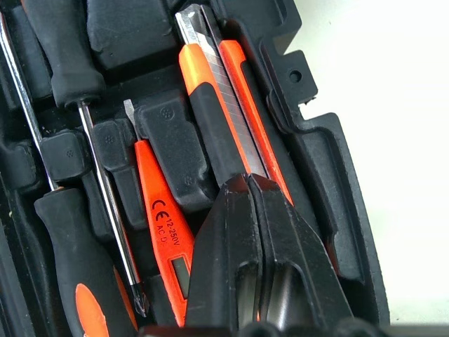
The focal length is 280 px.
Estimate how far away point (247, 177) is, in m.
0.100
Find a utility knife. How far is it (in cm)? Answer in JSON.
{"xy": [210, 99], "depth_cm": 10.7}
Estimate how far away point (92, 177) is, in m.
0.112
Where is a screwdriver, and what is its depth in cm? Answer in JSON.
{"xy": [63, 63], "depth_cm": 10.9}
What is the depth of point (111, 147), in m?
0.108
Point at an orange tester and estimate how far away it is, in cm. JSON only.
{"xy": [163, 224], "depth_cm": 10.9}
